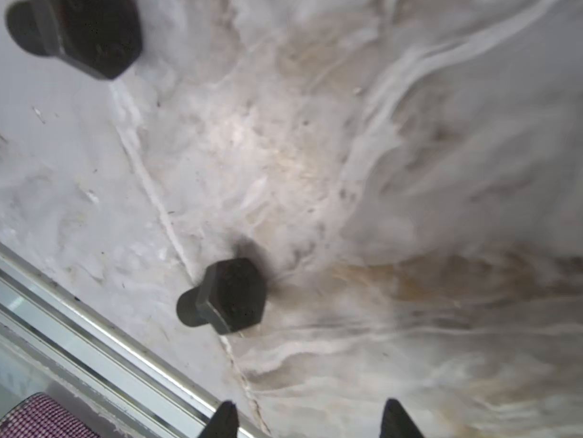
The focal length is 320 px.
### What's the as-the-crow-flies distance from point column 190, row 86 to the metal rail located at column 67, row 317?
0.147 m

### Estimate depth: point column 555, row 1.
0.062 m

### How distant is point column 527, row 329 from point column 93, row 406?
0.231 m

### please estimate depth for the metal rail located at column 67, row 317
0.177 m

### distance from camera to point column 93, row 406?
0.198 m

